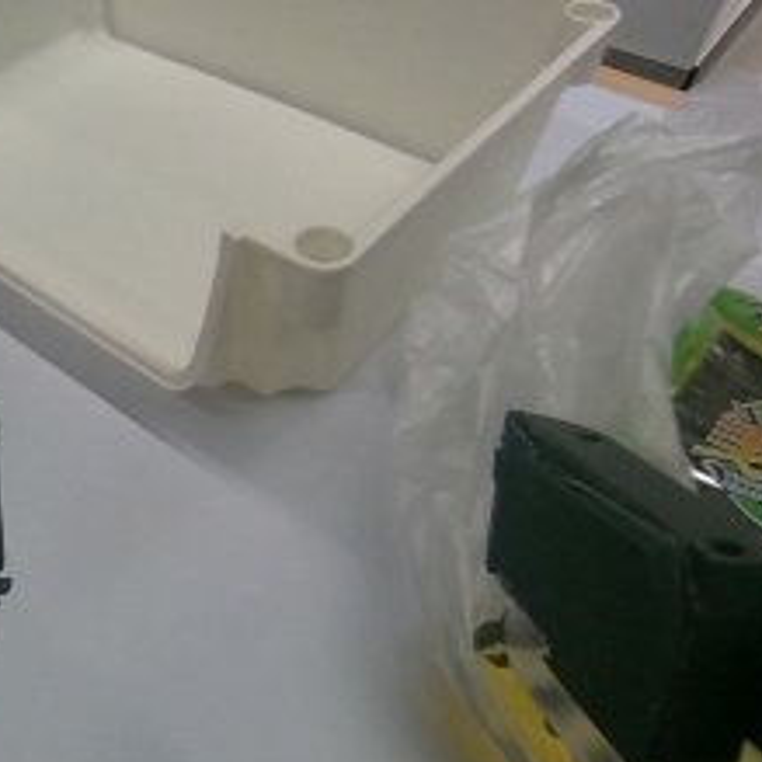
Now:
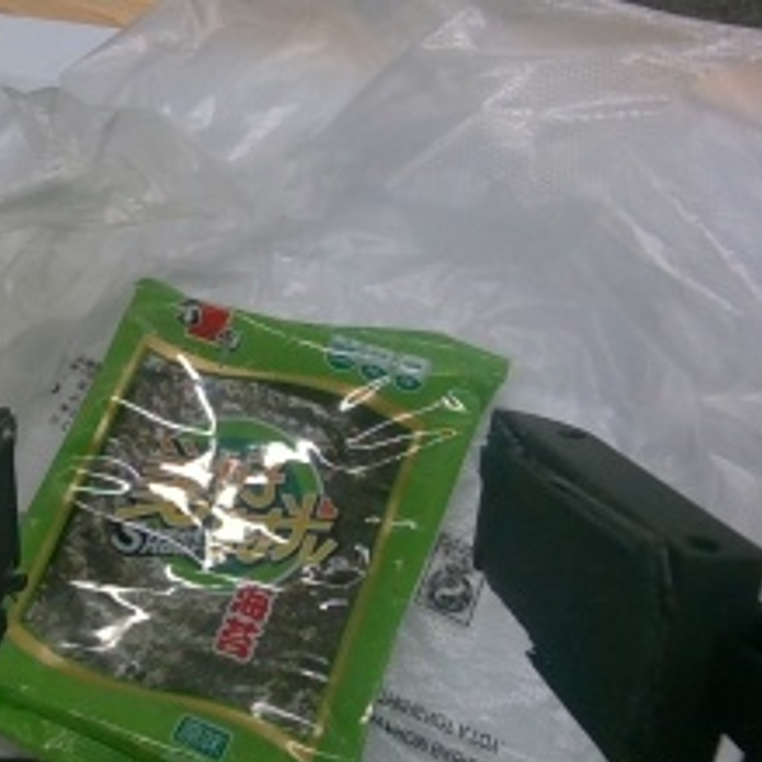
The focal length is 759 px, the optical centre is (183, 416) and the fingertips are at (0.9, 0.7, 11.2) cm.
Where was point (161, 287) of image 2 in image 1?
[739, 293]
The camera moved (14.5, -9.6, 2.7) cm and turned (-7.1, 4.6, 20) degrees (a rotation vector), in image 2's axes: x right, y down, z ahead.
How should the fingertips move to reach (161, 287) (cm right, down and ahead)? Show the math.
Same point in image 1: (739, 293)
Lens distortion: small
Without the rotation = (739, 293) rotated by (7.1, -4.6, -20) degrees = (583, 31)
Disparity in x = 583 - 161 = 422 px
Pixels from centre = 583 - 183 = 400 px
Depth = (focal length * move right - pixels from centre * move ahead) / disparity = (759 * 14.5 - 400 * 2.7) / 422 = (11005.5 - 1080) / 422 = 9925.5 / 422 = 23.5 cm
Right of the camera = (x - centre x) * depth / focal length = (161 - 183) * 23.5 / 759 = -0.7 cm
Down from the camera = (y - centre y) * depth / focal length = (287 - 416) * 23.5 / 759 = -4.0 cm
From the fingertips = (right, down, depth) - fingertips = (-0.7, -4.0, 23.5) - (0.9, 0.7, 11.2) = (-1.6, -4.7, 12.3) cm
Would closing now pinch that exact spot? no
